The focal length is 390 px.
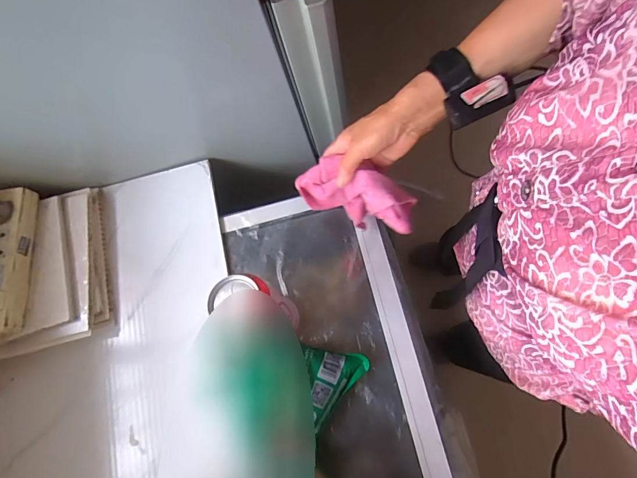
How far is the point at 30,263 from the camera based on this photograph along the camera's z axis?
569 mm

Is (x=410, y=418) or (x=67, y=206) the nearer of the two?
(x=410, y=418)

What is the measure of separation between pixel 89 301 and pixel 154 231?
0.418 ft

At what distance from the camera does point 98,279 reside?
1.937 feet

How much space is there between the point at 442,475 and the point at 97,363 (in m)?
0.476

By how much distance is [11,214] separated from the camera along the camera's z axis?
567mm

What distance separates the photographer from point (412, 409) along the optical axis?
50.3 centimetres

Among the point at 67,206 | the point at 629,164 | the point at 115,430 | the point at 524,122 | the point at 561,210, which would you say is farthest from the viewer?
the point at 67,206

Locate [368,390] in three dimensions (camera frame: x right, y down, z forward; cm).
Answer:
(6.8, 19.8, 52.1)

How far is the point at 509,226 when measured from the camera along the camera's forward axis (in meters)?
0.304

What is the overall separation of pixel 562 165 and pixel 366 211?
0.284 metres

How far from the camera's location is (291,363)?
50.5cm

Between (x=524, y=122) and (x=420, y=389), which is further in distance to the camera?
(x=420, y=389)

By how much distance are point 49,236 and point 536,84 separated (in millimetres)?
630

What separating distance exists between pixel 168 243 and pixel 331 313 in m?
0.271

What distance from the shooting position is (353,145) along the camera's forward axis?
0.442 metres

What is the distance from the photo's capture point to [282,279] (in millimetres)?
580

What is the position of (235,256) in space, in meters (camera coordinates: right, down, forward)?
(-0.122, 0.026, 0.601)

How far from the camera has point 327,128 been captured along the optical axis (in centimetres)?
67.1

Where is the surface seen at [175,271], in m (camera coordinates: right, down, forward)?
(-0.206, 0.047, 0.600)

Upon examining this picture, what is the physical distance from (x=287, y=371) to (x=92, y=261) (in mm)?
327

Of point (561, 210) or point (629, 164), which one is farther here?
point (561, 210)

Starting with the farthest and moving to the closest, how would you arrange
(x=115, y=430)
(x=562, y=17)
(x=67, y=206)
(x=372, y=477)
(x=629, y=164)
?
1. (x=67, y=206)
2. (x=115, y=430)
3. (x=372, y=477)
4. (x=562, y=17)
5. (x=629, y=164)
